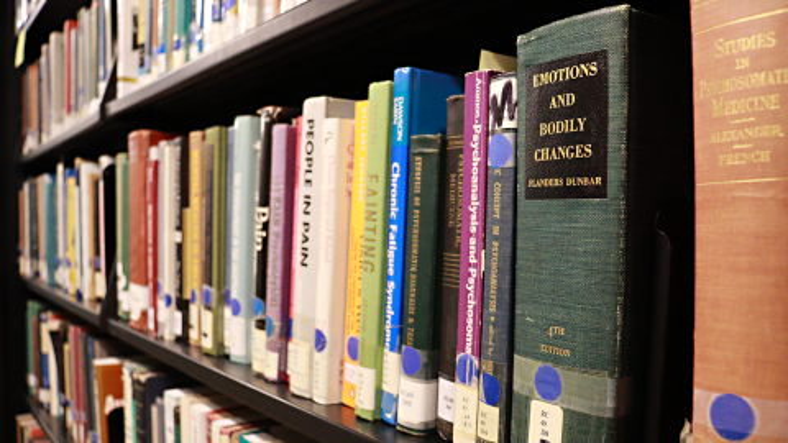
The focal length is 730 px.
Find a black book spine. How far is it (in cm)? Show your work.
Location: (265, 200)
Endpoints: (256, 328), (271, 107)
Apparent span = sqrt((271 - 256)**2 + (328 - 107)**2) = 222 px
Real span ~ 19.5 cm
Distance = focal length * real span / apparent span = 730 * 19.5 / 222 = 64.1 cm
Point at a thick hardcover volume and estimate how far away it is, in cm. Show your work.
Location: (407, 123)
Endpoints: (384, 419), (421, 71)
Apparent span = sqrt((421 - 384)**2 + (419 - 71)**2) = 350 px
Real span ~ 24.1 cm
Distance = focal length * real span / apparent span = 730 * 24.1 / 350 = 50.3 cm
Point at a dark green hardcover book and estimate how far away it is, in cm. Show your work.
Location: (421, 289)
Endpoints: (417, 433), (427, 135)
Apparent span = sqrt((427 - 417)**2 + (433 - 135)**2) = 298 px
Real span ~ 20.0 cm
Distance = focal length * real span / apparent span = 730 * 20.0 / 298 = 49.0 cm
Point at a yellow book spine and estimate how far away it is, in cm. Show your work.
Location: (355, 258)
Endpoints: (348, 406), (365, 100)
Apparent span = sqrt((365 - 348)**2 + (406 - 100)**2) = 306 px
Real span ~ 23.0 cm
Distance = focal length * real span / apparent span = 730 * 23.0 / 306 = 54.9 cm
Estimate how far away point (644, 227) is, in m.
0.394
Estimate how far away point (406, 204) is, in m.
0.504
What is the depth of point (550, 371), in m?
0.406
